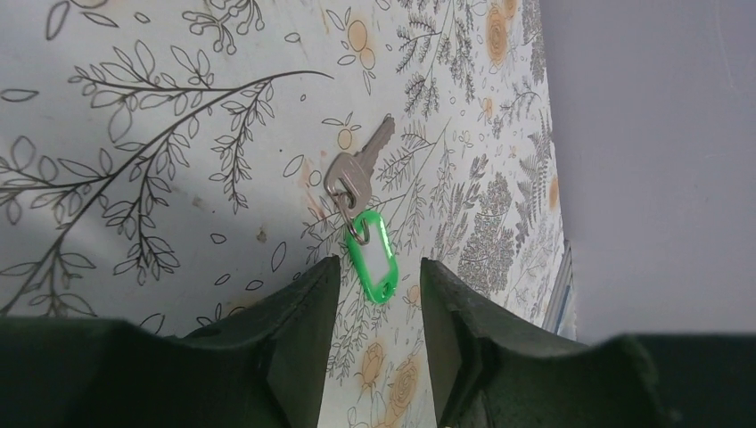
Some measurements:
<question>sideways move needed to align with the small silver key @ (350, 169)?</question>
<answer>I'd say 10 mm left.</answer>
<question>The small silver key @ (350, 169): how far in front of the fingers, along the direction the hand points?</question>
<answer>About 34 mm, forward only.</answer>
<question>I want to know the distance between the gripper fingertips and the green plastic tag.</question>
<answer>25 mm.</answer>
